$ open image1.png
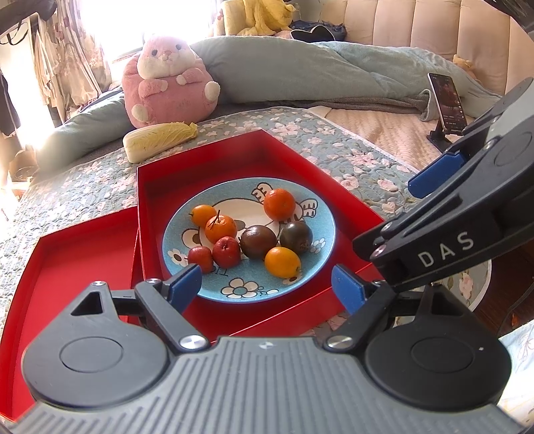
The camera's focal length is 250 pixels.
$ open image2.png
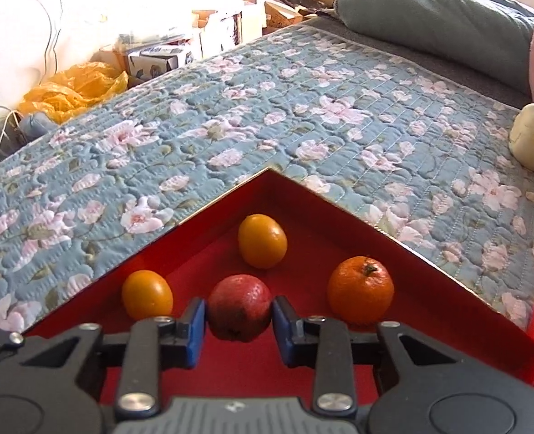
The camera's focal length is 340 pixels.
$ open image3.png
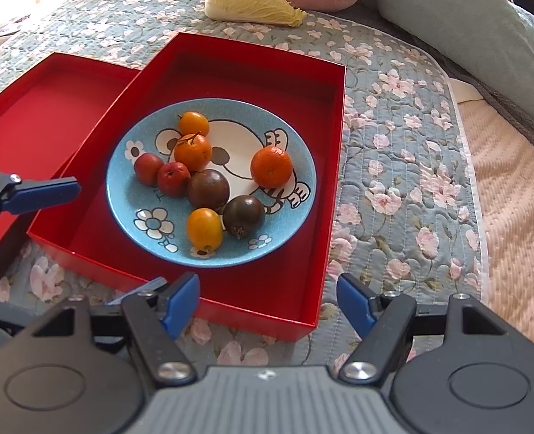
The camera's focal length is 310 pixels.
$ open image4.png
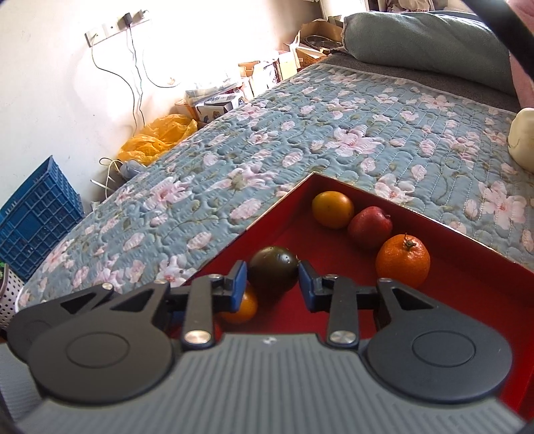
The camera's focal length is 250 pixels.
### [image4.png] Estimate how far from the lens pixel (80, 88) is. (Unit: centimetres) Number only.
80.5

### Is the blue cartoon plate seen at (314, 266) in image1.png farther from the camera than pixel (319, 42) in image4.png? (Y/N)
N

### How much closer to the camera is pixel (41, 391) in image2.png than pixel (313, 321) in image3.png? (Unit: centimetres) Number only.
15.6

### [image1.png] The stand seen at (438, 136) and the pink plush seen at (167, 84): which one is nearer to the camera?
stand

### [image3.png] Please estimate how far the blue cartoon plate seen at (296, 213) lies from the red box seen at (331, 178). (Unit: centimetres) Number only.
4.6

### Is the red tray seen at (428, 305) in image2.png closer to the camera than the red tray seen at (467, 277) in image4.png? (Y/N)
N

